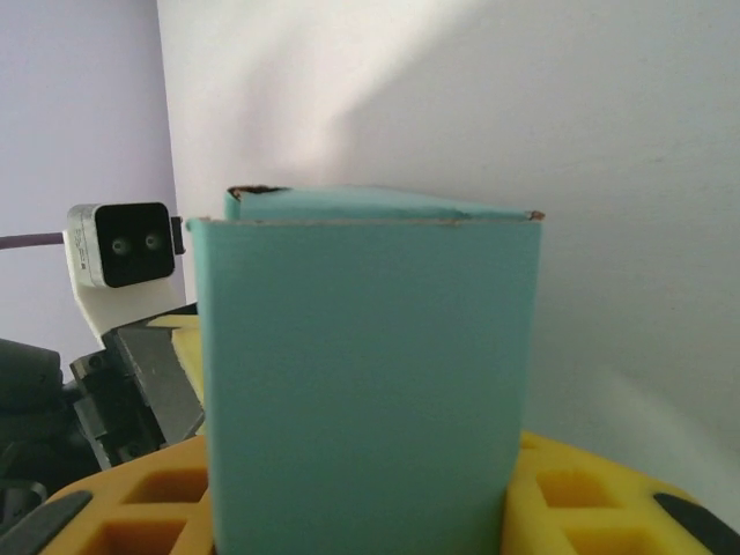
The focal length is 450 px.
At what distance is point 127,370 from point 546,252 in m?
0.183

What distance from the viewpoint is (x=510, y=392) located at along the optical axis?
6.2 centimetres

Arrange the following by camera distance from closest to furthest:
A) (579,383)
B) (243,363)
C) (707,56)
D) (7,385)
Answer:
(243,363)
(707,56)
(579,383)
(7,385)

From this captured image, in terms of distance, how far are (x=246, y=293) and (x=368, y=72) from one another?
0.161 m

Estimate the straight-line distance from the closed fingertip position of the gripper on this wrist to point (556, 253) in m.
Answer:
0.068

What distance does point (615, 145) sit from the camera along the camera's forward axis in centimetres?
10.3

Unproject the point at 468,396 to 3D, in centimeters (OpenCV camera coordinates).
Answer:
(1.3, 1.6, 6.0)

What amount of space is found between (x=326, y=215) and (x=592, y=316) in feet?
0.277

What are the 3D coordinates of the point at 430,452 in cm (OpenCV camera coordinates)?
(0.8, 2.4, 6.0)

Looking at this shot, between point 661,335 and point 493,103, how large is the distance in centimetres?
7.7

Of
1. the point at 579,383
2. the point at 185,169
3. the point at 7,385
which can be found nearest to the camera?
the point at 579,383

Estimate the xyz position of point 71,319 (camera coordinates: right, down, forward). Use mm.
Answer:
(-401, 57, 595)

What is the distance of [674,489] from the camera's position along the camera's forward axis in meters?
0.064

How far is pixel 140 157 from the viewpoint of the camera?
24.39 inches

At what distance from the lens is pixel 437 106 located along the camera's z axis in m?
0.153

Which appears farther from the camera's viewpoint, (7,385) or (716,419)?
(7,385)

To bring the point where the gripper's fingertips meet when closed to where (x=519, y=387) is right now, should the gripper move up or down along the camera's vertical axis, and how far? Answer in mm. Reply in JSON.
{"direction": "up", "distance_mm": 20}

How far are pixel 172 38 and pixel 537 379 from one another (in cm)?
61.8

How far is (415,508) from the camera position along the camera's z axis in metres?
0.061

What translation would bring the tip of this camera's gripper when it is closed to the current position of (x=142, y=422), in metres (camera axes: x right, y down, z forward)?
(-0.112, 0.035, 0.122)

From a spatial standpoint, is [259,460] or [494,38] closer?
[259,460]

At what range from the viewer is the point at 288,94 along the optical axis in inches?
10.24

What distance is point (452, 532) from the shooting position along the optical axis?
0.063 metres

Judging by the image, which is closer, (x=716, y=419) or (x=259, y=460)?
(x=259, y=460)

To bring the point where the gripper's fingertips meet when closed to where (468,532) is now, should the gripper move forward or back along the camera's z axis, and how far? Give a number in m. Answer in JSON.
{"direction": "back", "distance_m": 0.030}

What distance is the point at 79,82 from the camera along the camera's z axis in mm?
581

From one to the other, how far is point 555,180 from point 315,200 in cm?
8.3
